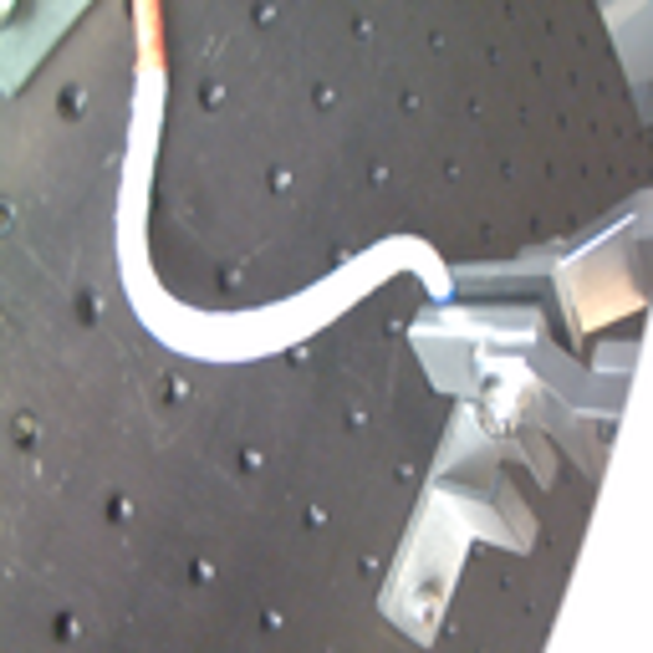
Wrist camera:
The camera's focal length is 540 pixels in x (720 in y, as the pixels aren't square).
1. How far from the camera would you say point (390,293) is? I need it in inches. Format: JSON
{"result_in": 6.6}
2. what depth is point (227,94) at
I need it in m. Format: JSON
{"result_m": 0.135}
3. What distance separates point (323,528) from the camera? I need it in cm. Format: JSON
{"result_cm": 15.4}
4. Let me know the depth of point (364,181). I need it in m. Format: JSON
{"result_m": 0.162}
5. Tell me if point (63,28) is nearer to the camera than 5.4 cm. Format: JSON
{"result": false}
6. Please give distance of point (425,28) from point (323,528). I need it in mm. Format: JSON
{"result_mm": 131}
